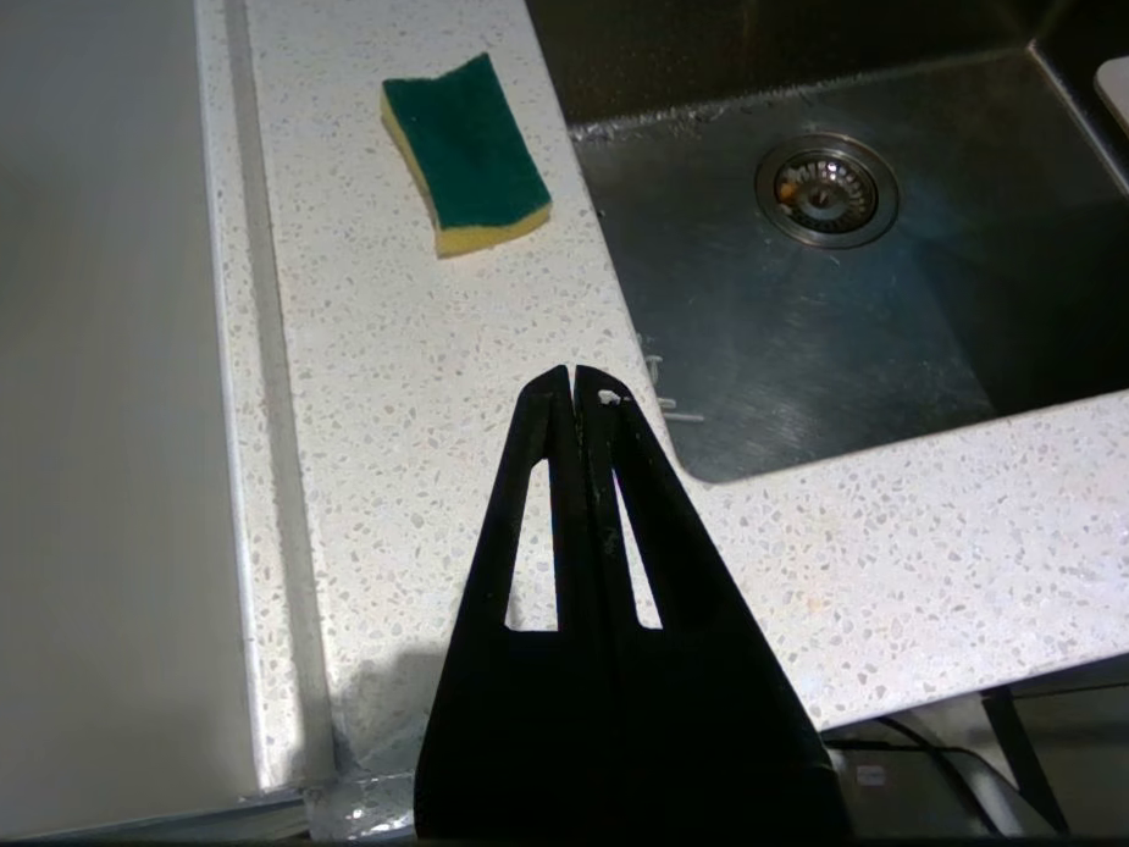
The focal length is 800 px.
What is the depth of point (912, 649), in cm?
30.6
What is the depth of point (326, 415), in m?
0.34
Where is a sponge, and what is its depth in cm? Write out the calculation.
Pixel: (452, 125)
Opposite edges: (413, 174), (519, 130)
Apparent span = sqrt((519 - 413)^2 + (174 - 130)^2) = 115 px
True span: about 5.5 cm
Depth = focal length * true span / apparent span = 800 * 5.5 / 115 = 38.3 cm
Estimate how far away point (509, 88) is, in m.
0.41
